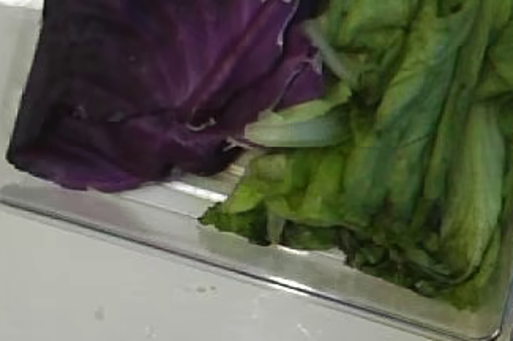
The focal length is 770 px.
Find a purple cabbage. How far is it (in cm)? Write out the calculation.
Pixel: (169, 41)
Edges: (47, 3), (310, 47)
Size in the image = √((310 − 47)² + (47 − 3)²) = 267 px
Actual size ≈ 8.8 cm
Distance from the camera = focal length × actual size ÷ size in the image = 770 × 8.8 ÷ 267 = 25.4 cm
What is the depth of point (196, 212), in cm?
28.3
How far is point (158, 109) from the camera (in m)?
0.252
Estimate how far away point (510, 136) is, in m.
0.258
